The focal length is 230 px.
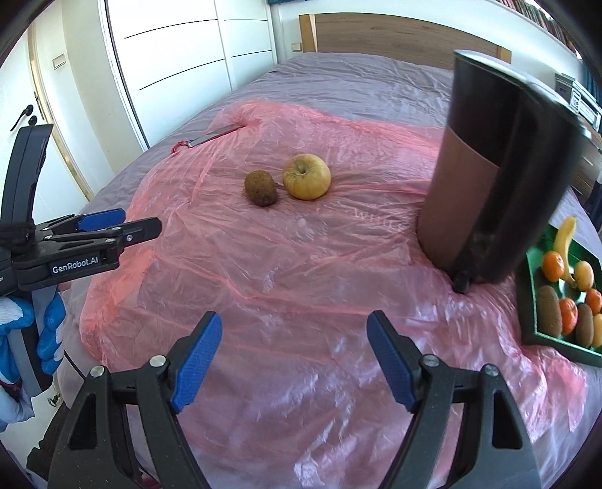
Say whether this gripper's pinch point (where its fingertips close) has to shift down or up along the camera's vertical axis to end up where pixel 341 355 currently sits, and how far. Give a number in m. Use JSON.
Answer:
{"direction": "down", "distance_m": 0.049}

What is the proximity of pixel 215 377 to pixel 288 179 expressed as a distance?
0.254m

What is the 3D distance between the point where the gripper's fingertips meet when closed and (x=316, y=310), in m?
0.082

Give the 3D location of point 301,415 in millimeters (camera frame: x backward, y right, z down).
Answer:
(-147, 6, 127)

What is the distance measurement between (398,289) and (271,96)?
807 mm

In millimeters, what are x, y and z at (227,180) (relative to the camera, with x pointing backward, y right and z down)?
(-370, -112, -121)

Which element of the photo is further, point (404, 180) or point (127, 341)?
point (404, 180)

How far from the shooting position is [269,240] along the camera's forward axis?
0.889ft

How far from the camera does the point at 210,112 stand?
67.5cm

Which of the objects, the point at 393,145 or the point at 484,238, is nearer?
the point at 484,238

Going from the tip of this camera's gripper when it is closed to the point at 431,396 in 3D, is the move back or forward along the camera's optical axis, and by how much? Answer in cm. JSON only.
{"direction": "back", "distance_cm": 7.8}

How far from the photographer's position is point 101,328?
7.95 inches

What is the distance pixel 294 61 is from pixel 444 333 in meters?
1.578

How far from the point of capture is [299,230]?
282 millimetres

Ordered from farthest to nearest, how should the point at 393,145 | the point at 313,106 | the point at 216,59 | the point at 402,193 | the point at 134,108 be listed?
the point at 216,59 > the point at 134,108 > the point at 313,106 > the point at 393,145 > the point at 402,193

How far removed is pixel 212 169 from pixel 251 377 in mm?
356

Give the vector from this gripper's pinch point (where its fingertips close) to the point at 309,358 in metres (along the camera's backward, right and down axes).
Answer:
(-0.049, 0.012, 0.052)

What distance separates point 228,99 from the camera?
2.487 feet

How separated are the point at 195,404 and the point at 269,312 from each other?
11.2cm

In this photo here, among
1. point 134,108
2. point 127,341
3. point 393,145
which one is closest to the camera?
point 127,341

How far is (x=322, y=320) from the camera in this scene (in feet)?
0.656

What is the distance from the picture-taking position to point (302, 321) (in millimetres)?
202

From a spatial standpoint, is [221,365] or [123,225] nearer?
[123,225]

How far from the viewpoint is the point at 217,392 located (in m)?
0.161

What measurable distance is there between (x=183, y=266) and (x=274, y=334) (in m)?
0.141

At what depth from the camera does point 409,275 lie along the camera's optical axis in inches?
8.44

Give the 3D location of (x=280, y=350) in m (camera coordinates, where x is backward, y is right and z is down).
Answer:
(-0.186, -0.011, 0.084)
